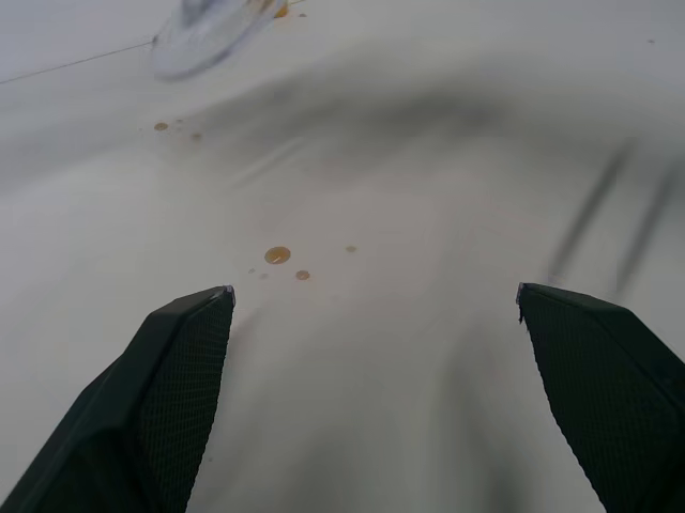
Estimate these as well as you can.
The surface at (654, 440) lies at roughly 6.1 centimeters from the camera.
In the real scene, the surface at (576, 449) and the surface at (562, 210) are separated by 13.9 centimeters, point to point.
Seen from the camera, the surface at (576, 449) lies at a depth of 7.8 centimeters.
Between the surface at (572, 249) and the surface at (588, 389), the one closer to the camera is the surface at (588, 389).
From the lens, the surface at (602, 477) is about 7.1 centimeters away.
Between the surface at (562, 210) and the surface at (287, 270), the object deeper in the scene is the surface at (562, 210).
